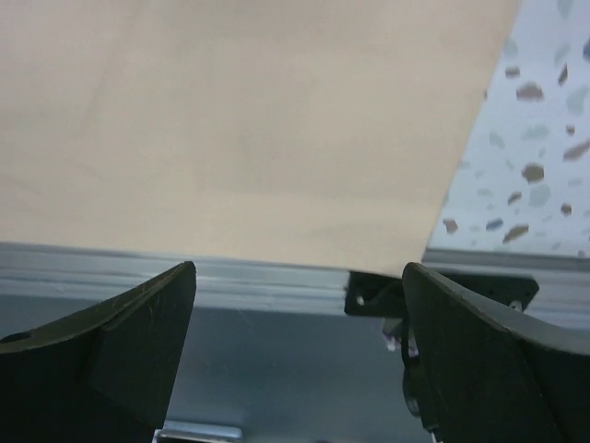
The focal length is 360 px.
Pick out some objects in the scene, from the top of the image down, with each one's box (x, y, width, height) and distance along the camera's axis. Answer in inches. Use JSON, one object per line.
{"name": "beige paper sheet", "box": [0, 0, 517, 272], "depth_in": 11.1}
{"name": "silver metal rail", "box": [0, 243, 590, 86], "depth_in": 15.8}

